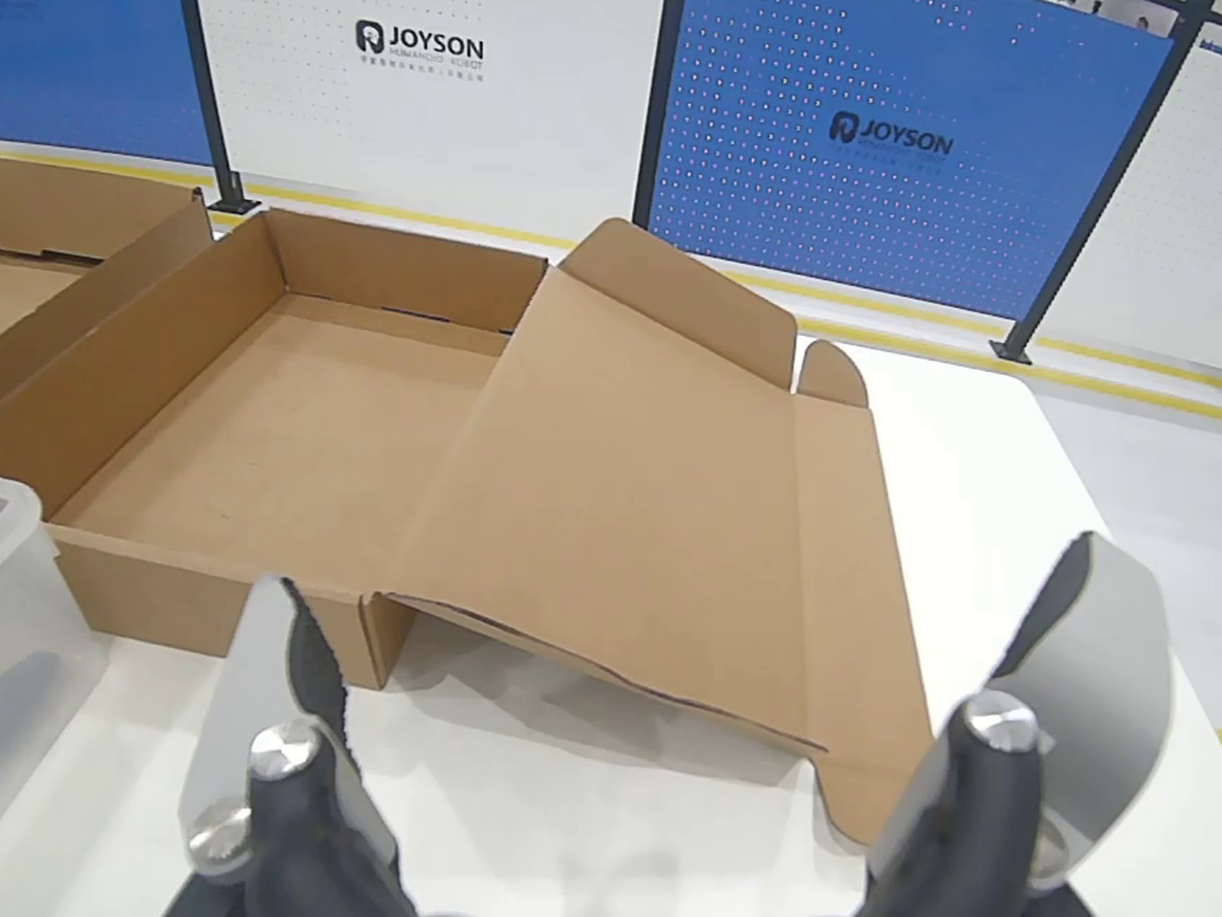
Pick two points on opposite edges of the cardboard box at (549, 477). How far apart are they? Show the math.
Physical size ~ 48.2 cm
Endpoints: (76, 346), (900, 575)
Apparent size = sqrt((900 - 76)**2 + (575 - 346)**2) = 855 px
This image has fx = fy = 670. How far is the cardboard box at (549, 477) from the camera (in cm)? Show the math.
Distance = focal length * physical size / apparent size = 670 * 48.2 / 855 = 37.8 cm
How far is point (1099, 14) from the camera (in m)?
1.834
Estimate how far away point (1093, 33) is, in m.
1.812
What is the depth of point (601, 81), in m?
2.062
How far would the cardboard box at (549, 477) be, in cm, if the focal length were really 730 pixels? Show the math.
Distance = focal length * physical size / apparent size = 730 * 48.2 / 855 = 41.2 cm
